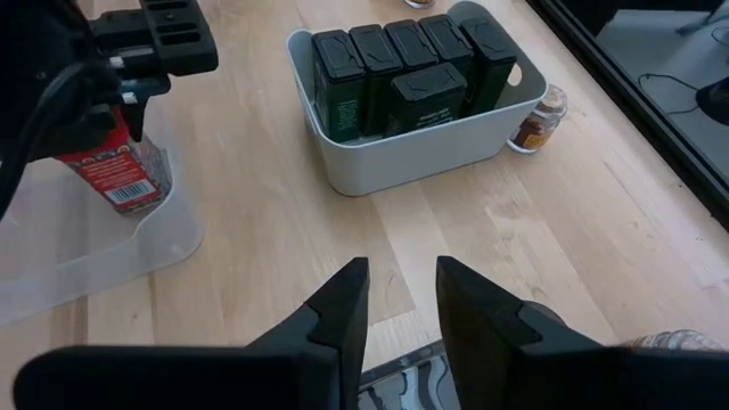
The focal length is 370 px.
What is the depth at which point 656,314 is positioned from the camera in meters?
0.293

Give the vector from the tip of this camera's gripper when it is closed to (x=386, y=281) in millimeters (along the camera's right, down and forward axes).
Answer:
(5, 41, 186)

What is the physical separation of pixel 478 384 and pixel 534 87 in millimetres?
298

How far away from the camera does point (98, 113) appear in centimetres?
16.9

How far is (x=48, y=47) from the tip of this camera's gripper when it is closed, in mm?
183

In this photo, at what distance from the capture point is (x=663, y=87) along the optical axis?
5.751 ft

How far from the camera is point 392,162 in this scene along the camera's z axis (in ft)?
0.960

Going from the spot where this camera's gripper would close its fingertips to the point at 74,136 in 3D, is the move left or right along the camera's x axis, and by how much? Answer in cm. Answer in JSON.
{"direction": "left", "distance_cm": 15.1}

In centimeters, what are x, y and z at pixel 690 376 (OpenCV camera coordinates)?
(3.2, 1.7, 3.6)

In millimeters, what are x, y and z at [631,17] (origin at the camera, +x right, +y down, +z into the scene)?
(1463, -1056, 2028)

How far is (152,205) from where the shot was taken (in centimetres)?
30.9

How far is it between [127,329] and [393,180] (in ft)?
0.772

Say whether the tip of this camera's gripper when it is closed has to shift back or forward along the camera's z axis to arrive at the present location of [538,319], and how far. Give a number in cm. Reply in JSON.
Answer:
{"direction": "back", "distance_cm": 4.2}

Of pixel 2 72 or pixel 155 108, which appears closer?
pixel 2 72

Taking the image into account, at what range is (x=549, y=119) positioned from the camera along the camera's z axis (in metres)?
0.328

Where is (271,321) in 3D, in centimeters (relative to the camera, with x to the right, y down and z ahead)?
(-7.2, 8.5, 27.6)

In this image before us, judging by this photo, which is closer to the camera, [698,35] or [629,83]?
[629,83]

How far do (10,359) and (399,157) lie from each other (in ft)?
1.016

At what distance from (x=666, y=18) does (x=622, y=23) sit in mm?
279

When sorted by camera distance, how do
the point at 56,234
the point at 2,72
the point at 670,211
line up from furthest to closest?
1. the point at 670,211
2. the point at 56,234
3. the point at 2,72

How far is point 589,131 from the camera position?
1.265 feet

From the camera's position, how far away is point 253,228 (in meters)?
0.312

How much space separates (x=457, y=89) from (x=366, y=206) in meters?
0.123

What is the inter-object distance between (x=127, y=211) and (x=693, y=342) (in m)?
0.416

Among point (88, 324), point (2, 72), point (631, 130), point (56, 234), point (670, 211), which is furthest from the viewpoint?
point (631, 130)

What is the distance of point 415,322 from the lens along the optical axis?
0.281m

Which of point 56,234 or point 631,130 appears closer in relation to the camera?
point 56,234
